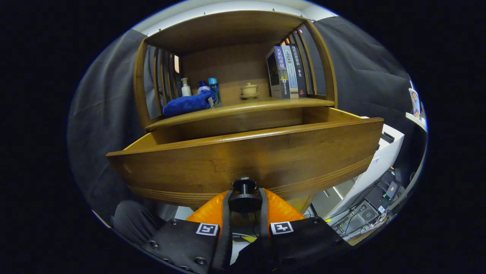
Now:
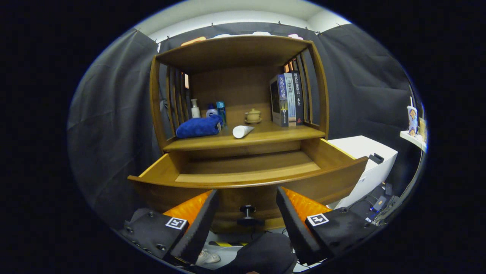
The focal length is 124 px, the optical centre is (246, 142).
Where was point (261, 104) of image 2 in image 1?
[257, 80]
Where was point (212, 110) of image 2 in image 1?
[203, 87]
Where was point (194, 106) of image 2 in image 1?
[184, 85]
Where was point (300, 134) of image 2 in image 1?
[305, 101]
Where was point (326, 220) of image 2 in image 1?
on the gripper
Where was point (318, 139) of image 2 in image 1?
[326, 107]
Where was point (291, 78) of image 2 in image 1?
[289, 50]
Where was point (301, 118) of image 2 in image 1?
[304, 90]
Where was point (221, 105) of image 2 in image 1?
[214, 81]
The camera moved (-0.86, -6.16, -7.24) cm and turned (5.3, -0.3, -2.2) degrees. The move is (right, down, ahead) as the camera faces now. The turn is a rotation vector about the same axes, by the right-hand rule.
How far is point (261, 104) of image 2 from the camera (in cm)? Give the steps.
In image 1: (257, 80)
Lens distortion: too large to triangulate
Estimated depth ≈ 66.2 cm
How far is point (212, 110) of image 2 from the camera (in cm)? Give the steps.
In image 1: (203, 87)
Lens distortion: too large to triangulate
Estimated depth ≈ 60.5 cm
